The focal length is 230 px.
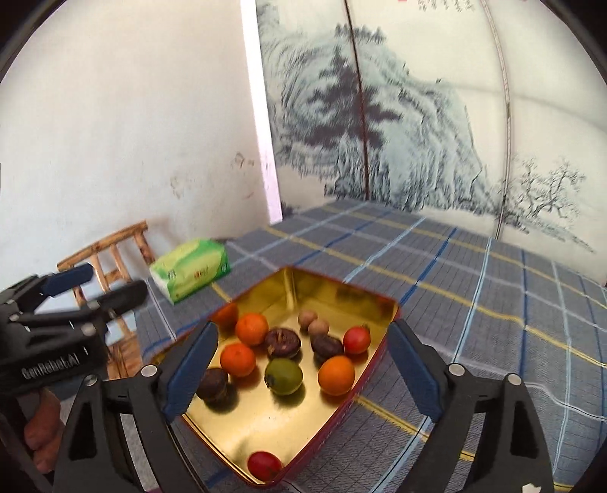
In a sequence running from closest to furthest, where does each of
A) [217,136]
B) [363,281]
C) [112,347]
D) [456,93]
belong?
[363,281]
[456,93]
[112,347]
[217,136]

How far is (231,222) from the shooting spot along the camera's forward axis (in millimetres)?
1108

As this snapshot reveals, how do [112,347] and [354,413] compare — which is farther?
[112,347]

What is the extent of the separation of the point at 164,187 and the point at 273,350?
35.20 inches

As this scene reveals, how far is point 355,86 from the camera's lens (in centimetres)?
63.0

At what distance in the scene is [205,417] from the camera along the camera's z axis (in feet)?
0.60

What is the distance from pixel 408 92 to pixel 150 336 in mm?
876

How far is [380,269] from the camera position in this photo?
395 mm

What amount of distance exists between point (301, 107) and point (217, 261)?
76.2 cm

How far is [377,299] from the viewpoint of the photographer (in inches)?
10.37

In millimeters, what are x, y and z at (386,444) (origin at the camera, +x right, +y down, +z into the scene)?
(75, 165, 148)

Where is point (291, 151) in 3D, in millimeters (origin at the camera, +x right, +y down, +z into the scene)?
(-46, -471, 960)

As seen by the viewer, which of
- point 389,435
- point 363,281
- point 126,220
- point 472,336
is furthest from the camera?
point 126,220

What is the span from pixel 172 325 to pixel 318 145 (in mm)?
818

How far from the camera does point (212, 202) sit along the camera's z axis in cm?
100.7

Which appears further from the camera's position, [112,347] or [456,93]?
[112,347]

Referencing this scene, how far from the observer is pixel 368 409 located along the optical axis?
0.18m

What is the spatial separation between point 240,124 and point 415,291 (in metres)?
1.04

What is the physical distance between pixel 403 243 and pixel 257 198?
0.87 m

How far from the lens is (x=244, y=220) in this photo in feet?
3.79

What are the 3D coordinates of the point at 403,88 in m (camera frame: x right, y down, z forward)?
(0.317, -0.526, 0.535)

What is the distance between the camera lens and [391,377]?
213 mm

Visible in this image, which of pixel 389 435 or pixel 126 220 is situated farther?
pixel 126 220
